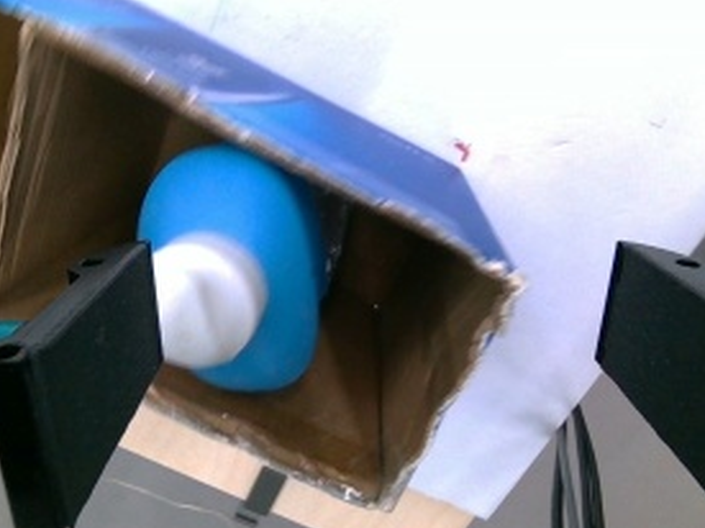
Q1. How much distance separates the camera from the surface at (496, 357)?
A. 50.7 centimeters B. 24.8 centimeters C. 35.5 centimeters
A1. C

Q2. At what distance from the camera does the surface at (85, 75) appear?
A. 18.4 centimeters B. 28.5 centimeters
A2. A

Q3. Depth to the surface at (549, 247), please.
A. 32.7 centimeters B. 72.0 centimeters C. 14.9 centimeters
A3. A

